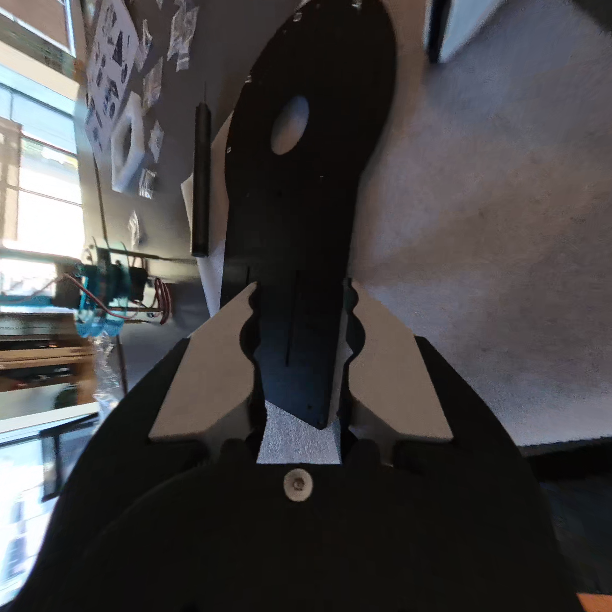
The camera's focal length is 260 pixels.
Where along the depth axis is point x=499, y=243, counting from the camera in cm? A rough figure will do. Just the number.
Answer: 11
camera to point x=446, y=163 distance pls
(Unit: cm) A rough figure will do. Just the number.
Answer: 13
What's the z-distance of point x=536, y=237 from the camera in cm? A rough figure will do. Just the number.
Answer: 10
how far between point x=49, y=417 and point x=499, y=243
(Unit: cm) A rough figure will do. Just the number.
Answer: 326
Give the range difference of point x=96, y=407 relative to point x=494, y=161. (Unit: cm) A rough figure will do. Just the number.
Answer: 233
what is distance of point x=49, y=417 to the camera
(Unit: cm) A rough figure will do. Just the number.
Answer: 221
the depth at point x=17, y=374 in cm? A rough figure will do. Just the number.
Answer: 288
